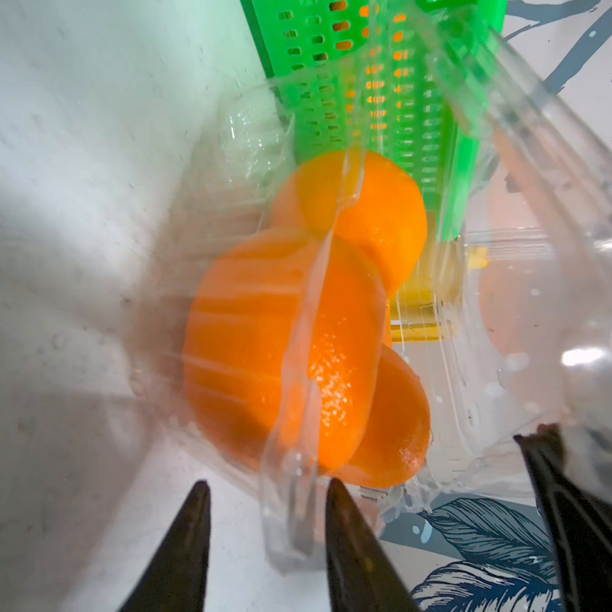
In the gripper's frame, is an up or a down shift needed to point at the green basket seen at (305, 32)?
up
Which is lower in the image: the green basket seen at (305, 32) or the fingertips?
the fingertips
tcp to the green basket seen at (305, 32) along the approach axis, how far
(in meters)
0.145
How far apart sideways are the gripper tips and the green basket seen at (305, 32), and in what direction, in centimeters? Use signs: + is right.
2.0
